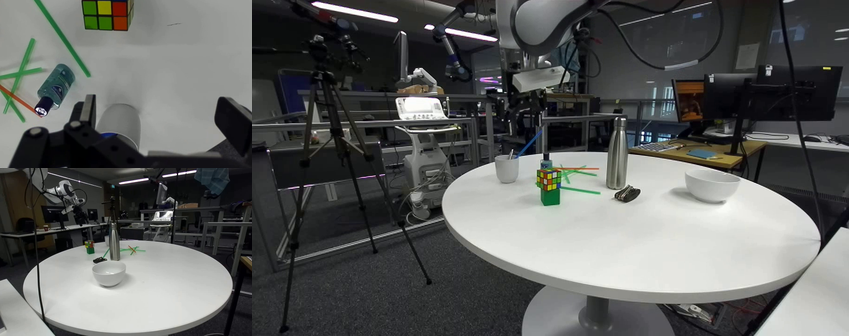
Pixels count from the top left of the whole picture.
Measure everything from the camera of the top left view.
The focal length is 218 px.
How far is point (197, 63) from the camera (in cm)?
37.9
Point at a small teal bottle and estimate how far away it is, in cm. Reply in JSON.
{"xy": [56, 85], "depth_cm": 40.3}
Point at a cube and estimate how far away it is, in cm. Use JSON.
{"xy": [107, 5], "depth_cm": 24.5}
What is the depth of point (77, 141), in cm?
10.4
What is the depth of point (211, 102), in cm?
42.0
